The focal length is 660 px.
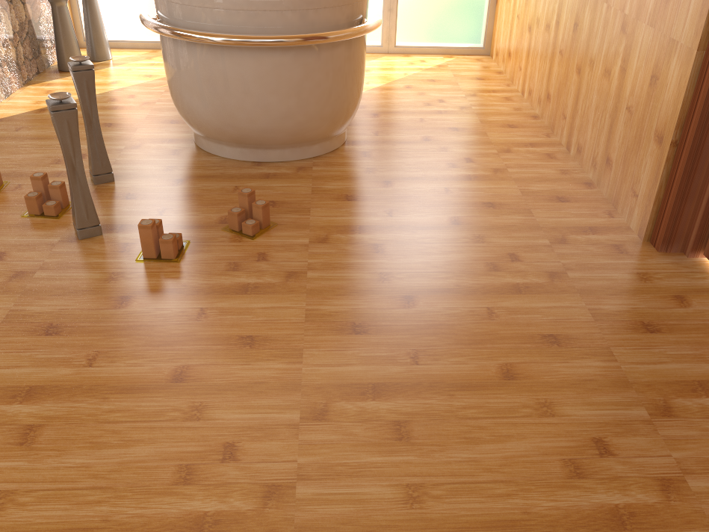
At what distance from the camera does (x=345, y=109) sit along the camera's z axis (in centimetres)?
276

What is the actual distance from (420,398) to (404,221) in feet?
3.03

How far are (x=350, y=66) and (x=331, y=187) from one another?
1.62 ft

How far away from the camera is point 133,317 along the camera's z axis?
187 centimetres

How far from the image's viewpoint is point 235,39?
2.34 metres

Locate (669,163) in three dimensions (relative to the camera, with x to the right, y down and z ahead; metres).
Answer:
(1.03, -0.34, 2.16)

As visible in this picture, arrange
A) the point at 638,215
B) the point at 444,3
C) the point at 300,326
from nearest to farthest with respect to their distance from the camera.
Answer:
the point at 300,326 < the point at 638,215 < the point at 444,3

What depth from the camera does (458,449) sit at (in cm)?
148

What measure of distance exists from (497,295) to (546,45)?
73.6 inches

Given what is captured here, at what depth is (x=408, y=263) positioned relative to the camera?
215 centimetres

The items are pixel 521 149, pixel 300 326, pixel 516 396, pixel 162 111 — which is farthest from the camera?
pixel 162 111

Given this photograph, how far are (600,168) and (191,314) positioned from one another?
5.71 ft

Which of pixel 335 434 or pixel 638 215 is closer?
pixel 335 434

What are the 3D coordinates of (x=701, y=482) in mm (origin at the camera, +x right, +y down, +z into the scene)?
(741, 463, 1410)

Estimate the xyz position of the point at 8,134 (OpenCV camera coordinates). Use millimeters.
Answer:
(-1579, -602, 3041)

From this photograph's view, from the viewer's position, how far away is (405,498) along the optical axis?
1360 mm

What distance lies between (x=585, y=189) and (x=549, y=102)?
79cm

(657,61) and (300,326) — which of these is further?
(657,61)

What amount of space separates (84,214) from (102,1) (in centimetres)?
270

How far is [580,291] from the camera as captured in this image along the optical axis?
2.03m

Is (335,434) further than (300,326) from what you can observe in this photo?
No

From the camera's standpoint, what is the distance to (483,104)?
3.59 metres

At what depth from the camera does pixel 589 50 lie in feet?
9.14
